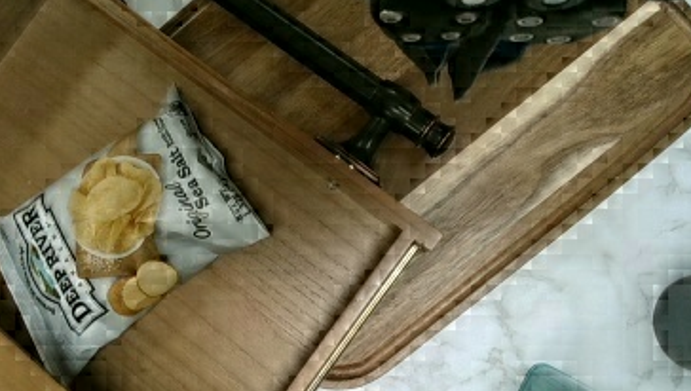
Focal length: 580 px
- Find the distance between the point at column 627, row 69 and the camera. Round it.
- 17 in.
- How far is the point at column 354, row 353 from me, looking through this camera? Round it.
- 17 in.
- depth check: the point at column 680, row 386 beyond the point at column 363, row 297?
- Yep.
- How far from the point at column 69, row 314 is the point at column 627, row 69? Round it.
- 17 in.
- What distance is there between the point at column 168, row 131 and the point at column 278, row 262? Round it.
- 5 in.
